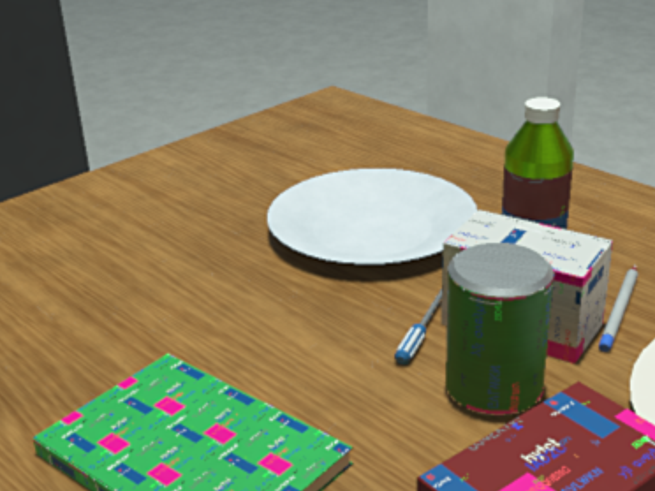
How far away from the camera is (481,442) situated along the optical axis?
42.3 centimetres

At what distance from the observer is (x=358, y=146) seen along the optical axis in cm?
117.2

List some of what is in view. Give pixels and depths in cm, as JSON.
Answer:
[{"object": "can", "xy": [497, 328], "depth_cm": 67.3}, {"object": "screwdriver", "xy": [416, 335], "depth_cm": 78.8}]

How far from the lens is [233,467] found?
0.654 m

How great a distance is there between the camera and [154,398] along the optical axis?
28.51 inches

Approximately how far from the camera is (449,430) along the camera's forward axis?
2.304ft

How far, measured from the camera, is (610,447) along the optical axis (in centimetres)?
41.7

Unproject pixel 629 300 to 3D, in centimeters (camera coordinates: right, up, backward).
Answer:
(26.3, -4.8, -84.7)

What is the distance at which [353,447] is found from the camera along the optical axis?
66.7 cm

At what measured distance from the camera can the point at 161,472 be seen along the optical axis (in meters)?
0.652
